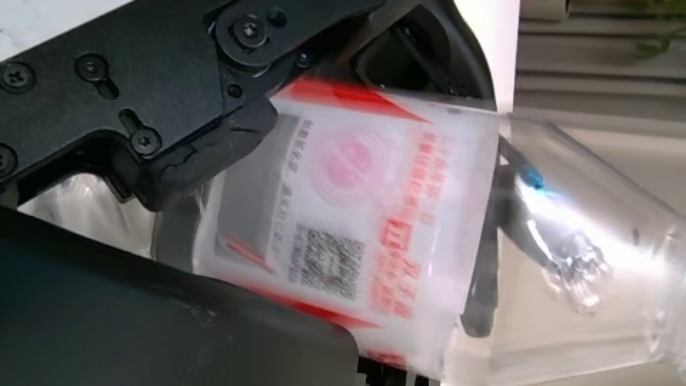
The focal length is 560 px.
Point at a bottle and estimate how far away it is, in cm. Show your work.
Pixel: (488, 259)
Edge pixels: (458, 384), (544, 122)
Apparent size = √((544 - 458)² + (384 - 122)²) = 276 px
True size ≈ 4.7 cm
Depth = focal length × true size / apparent size = 560 × 4.7 / 276 = 9.5 cm
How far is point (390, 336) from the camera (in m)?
0.095
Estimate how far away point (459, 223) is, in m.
0.088
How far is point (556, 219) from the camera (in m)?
0.086
